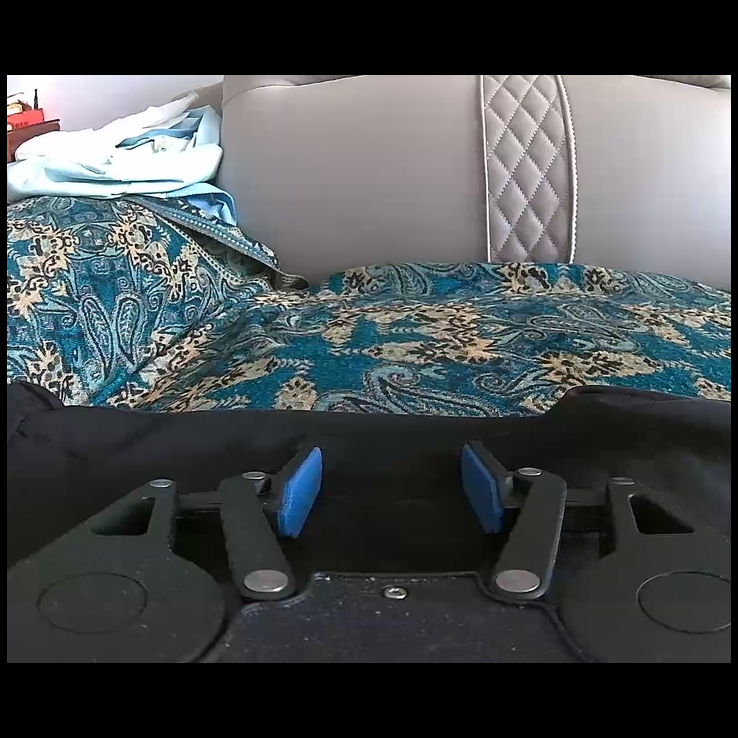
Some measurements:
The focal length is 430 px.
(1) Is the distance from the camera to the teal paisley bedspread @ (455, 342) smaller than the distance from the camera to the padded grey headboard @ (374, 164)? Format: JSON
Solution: {"result": true}
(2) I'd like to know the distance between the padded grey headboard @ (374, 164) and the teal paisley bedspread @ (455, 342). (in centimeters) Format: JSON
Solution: {"result_cm": 23.3}
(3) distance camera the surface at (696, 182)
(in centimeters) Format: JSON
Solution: {"result_cm": 30.9}
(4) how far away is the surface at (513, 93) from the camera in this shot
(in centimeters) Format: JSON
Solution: {"result_cm": 33.7}
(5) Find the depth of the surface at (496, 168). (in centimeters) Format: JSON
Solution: {"result_cm": 35.5}
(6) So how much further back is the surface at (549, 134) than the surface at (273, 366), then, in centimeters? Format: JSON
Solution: {"result_cm": 6.9}
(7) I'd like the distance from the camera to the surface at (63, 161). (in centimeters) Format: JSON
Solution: {"result_cm": 35.3}
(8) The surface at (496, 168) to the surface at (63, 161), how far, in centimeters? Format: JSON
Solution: {"result_cm": 47.3}
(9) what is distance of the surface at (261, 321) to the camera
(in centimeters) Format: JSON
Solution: {"result_cm": 33.8}
